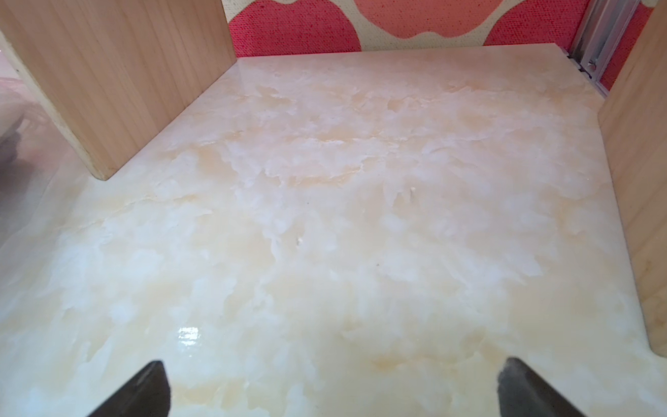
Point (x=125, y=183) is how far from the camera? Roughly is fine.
Approx. 27 centimetres.
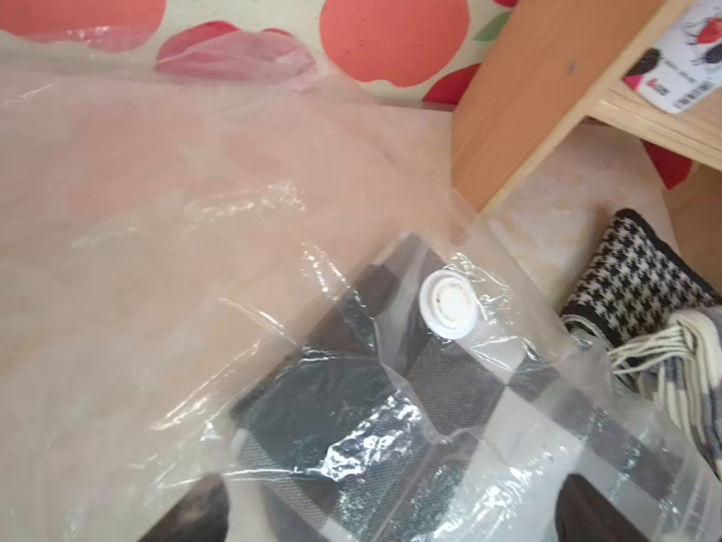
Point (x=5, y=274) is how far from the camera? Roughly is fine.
Approx. 33 centimetres.
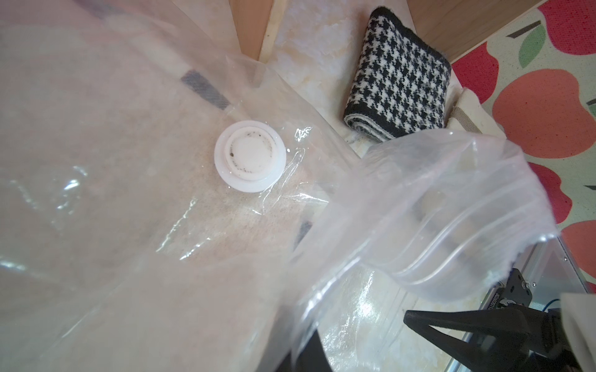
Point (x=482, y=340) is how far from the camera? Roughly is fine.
Approx. 16 centimetres.
